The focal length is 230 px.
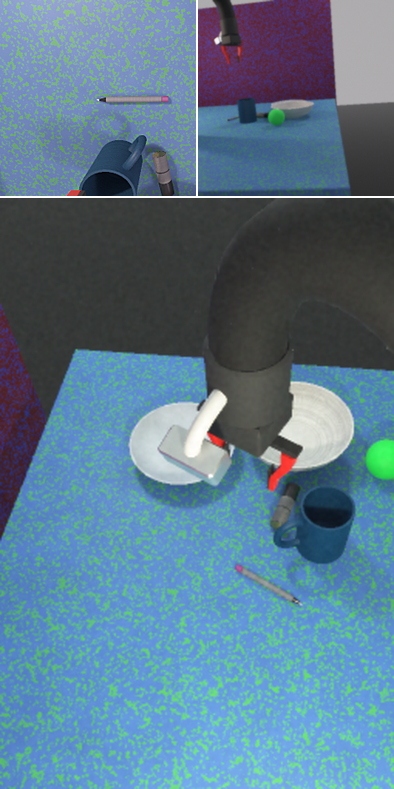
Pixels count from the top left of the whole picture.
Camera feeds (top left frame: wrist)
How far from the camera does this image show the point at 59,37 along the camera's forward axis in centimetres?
32.9

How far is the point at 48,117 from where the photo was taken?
358 millimetres

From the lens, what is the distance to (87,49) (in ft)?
1.05

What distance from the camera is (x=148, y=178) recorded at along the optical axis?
33.7 centimetres

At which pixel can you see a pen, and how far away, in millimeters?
(135, 99), 309 millimeters

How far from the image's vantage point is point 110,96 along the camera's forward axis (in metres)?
0.33

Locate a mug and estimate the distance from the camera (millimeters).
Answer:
(111, 186), 325 millimeters

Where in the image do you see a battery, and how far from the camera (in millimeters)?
(163, 173), 307 millimeters

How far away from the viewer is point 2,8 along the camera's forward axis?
1.119 ft

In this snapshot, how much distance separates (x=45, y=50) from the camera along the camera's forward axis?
0.34m

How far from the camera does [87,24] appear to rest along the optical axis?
0.32 metres
